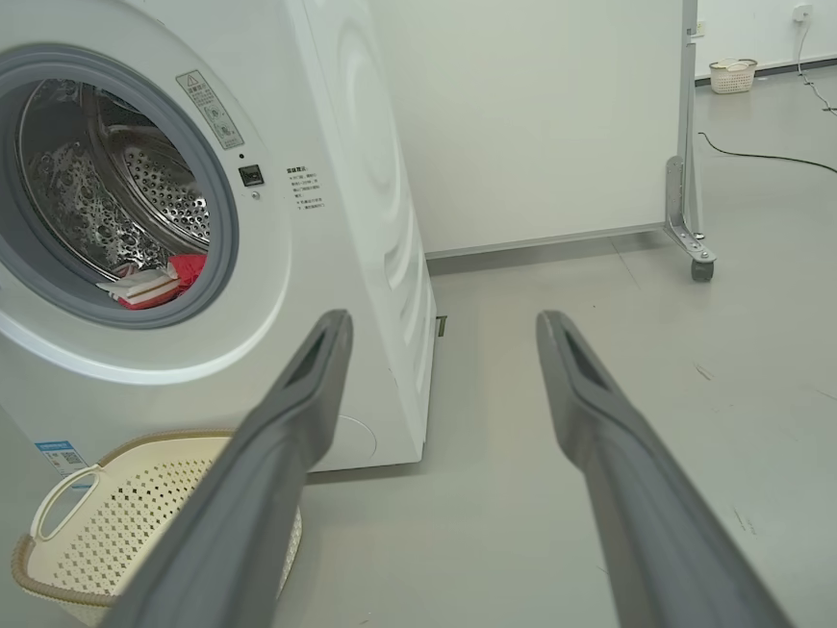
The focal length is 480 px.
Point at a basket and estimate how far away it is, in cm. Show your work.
Pixel: (77, 562)
Edge pixels: (45, 598), (162, 433)
Apparent span = sqrt((162 - 45)^2 + (598 - 433)^2) = 202 px
Physical span ≈ 22.0 cm
Distance = focal length * physical span / apparent span = 480 * 22.0 / 202 = 52.3 cm
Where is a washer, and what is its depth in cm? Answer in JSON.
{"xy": [197, 76], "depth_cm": 43.7}
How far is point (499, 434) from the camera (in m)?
0.724
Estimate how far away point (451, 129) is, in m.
1.008
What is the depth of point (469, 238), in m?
1.153
